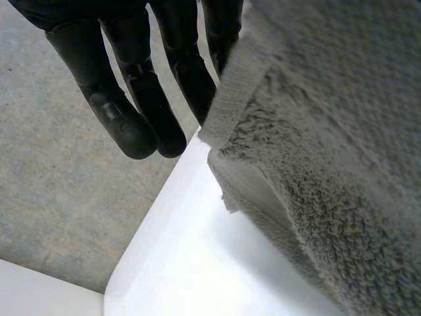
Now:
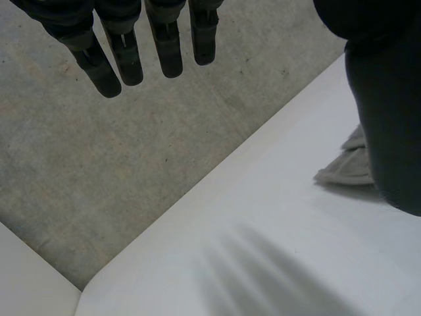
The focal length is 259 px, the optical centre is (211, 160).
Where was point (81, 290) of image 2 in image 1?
[102, 293]
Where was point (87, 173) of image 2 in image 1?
[63, 172]
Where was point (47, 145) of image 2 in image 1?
[5, 155]
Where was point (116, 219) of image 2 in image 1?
[113, 211]
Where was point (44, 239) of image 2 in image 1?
[43, 257]
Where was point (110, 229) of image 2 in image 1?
[111, 223]
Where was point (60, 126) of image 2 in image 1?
[12, 128]
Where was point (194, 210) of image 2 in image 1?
[192, 173]
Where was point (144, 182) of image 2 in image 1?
[129, 162]
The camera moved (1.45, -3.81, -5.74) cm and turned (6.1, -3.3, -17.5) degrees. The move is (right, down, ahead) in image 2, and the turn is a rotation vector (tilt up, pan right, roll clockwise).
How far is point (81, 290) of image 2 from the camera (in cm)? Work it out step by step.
Same point in image 1: (102, 293)
Lens distortion: small
Corrected for the turn = (102, 293) rotated by (-6.1, 3.3, 17.5) degrees = (74, 286)
Disparity in x = 74 − 81 = -7 px, too small to triangulate
Estimated depth ≈ 61.9 cm
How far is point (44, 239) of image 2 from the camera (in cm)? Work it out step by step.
Same point in image 1: (43, 257)
Lens distortion: small
Corrected for the turn = (43, 257) rotated by (-6.1, 3.3, 17.5) degrees = (33, 231)
Disparity in x = 33 − 44 = -11 px
Pixels from centre = 33 − 211 = -178 px
Depth = (focal length × move right − pixels from centre × move ahead) / disparity = (259 × 1.45 − (-178) × (-5.74)) / (-11) = (375.55 − 1021.72) / (-11) = -646.17 / (-11) = 58.7 cm
